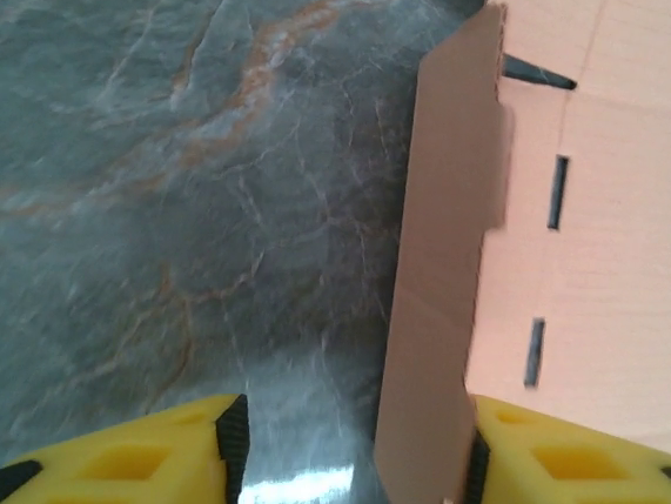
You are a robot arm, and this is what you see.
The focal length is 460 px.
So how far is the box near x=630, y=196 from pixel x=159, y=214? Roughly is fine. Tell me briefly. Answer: roughly 128 mm
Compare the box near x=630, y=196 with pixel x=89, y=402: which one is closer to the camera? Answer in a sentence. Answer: Pixel x=89, y=402 is closer.
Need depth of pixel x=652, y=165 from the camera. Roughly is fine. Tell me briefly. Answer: Close to 133 mm.
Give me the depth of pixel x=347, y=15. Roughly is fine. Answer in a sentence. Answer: It's roughly 104 mm from the lens.
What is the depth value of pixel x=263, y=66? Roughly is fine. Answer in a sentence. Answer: Its depth is about 100 mm.
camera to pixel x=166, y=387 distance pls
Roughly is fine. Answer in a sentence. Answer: It's roughly 103 mm from the lens.
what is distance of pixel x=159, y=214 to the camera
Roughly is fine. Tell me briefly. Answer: Roughly 98 mm from the viewpoint.
